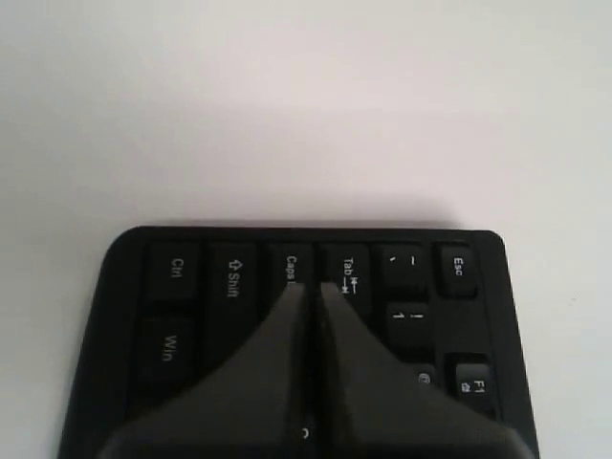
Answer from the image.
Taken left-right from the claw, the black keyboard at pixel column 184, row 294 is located 4.0 cm to the left.
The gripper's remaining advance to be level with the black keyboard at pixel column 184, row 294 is 3.2 cm.
